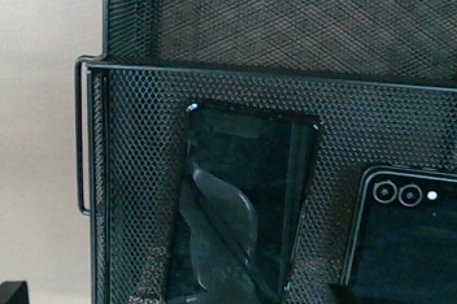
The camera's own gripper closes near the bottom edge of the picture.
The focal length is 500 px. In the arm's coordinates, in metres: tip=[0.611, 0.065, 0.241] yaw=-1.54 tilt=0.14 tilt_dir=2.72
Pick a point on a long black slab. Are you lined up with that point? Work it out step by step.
Long black slab: at (236, 248)
Going straight down, the gripper lands at: (204, 177)
Offset right in the image ≈ 0.017 m
Offset up in the image ≈ -0.042 m
Image right, in the arm's axes = (cos(yaw), sin(yaw)) = (cos(-1.54), sin(-1.54)) = (0.031, -1.000)
Image up, in the arm's axes = (-sin(yaw), cos(yaw)) = (1.000, 0.031)
Move = offset right × image right + offset up × image up = 0.017 × (0.031, -1.000) + (-0.042) × (1.000, 0.031) = (-0.041, -0.018) m
New position = tip + move = (0.611, 0.065) + (-0.041, -0.018) = (0.570, 0.047) m
Distance to move = √((-0.041)² + (-0.018)²) = 0.045 m
Lined up (within 0.02 m)? 0.045 ≥ 0.02, so no
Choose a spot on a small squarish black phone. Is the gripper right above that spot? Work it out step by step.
Small squarish black phone: at (423, 240)
Going straight down, the gripper lands at: (204, 177)
Offset right in the image ≈ 0.115 m
Offset up in the image ≈ -0.031 m
Image right, in the arm's axes = (cos(yaw), sin(yaw)) = (cos(-1.54), sin(-1.54)) = (0.031, -1.000)
Image up, in the arm's axes = (-sin(yaw), cos(yaw)) = (1.000, 0.031)
Move = offset right × image right + offset up × image up = 0.115 × (0.031, -1.000) + (-0.031) × (1.000, 0.031) = (-0.027, -0.116) m
New position = tip + move = (0.611, 0.065) + (-0.027, -0.116) = (0.584, -0.051) m
Distance to move = √((-0.027)² + (-0.116)²) = 0.119 m
Lined up (within 0.02 m)? 0.119 ≥ 0.02, so no
